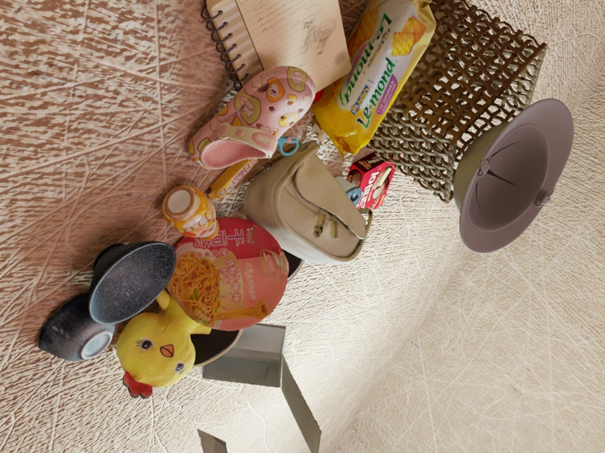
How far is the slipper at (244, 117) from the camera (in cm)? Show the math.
Edges: (206, 168), (305, 71)
Actual span across the line of sight ≈ 17.9 cm
Span in the image = √((305 − 206)² + (168 − 71)²) = 139 px
Focal length ≈ 630 px
Depth = focal length × actual span / span in the image = 630 × 17.9 / 139 = 81.1 cm
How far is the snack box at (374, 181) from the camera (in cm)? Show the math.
Edges: (370, 151), (370, 210)
Actual span across the line of sight ≈ 12.7 cm
Span in the image = 210 − 151 = 59 px
Depth = focal length × actual span / span in the image = 630 × 12.7 / 59 = 135.6 cm
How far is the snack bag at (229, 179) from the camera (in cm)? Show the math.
Edges: (249, 158), (210, 199)
Actual span across the line of sight ≈ 8.4 cm
Span in the image = √((249 − 210)² + (199 − 158)²) = 57 px
Depth = focal length × actual span / span in the image = 630 × 8.4 / 57 = 92.8 cm
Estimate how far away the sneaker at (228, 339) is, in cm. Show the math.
Edges: (195, 359), (302, 261)
Actual span across the line of sight ≈ 26.1 cm
Span in the image = √((302 − 195)² + (359 − 261)²) = 145 px
Depth = focal length × actual span / span in the image = 630 × 26.1 / 145 = 113.4 cm
